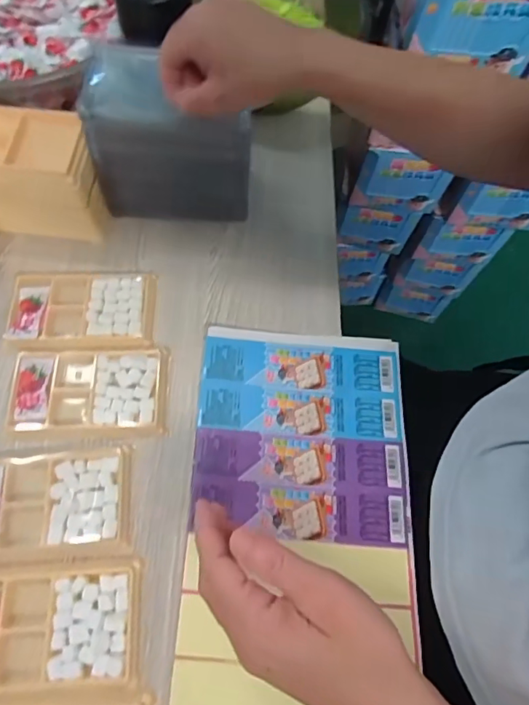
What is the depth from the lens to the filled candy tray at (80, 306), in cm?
45.3
